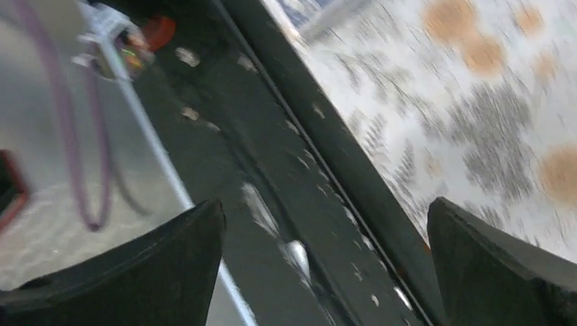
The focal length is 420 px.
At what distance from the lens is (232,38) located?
1.288 ft

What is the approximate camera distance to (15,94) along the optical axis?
511 millimetres

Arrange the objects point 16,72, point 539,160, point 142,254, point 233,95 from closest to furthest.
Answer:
point 142,254 < point 539,160 < point 233,95 < point 16,72

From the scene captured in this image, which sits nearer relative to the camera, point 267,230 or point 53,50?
point 267,230

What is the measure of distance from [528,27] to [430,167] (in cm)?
12.4

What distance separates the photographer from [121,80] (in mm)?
443

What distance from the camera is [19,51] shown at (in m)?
0.517

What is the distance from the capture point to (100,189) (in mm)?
439

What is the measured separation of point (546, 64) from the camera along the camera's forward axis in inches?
10.91

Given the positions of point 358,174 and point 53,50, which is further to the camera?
point 53,50

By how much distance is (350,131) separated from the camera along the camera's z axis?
0.343 meters

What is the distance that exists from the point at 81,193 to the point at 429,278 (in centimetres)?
35.3

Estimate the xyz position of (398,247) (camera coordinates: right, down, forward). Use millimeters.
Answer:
(84, 65, 315)

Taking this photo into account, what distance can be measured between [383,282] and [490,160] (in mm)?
120

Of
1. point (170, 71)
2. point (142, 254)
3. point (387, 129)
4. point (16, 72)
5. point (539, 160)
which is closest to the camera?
point (142, 254)

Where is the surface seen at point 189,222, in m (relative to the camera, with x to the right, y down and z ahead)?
(-0.026, 0.016, 0.117)

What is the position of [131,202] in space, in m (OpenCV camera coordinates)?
(-0.150, 0.038, 0.420)

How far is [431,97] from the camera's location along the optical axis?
0.310 metres

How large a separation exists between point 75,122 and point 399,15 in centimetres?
35.2

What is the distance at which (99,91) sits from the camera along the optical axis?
1.490 feet

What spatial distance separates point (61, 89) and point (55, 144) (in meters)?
0.061

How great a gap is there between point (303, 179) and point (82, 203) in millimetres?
245

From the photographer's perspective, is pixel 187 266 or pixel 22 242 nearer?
pixel 187 266
